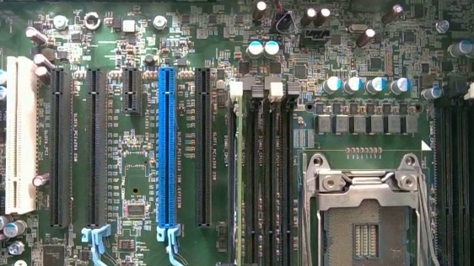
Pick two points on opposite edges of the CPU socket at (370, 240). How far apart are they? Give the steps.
True size ≈ 7.9 cm
Edge pixels: (302, 240), (431, 240)
Size in the image = 431 - 302 = 129 px
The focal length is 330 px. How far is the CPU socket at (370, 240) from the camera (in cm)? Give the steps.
Depth = focal length × true size / size in the image = 330 × 7.9 / 129 = 20.2 cm
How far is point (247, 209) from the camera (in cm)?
19.7
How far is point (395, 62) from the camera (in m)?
0.20
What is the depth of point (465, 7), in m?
0.21
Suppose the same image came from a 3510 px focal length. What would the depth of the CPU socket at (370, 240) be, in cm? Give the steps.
Depth = focal length × true size / size in the image = 3510 × 7.9 / 129 = 215.0 cm
